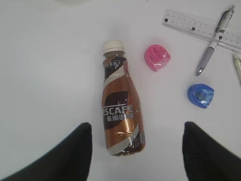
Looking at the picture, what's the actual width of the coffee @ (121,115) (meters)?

0.053 m

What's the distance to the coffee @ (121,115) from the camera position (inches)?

11.0 in

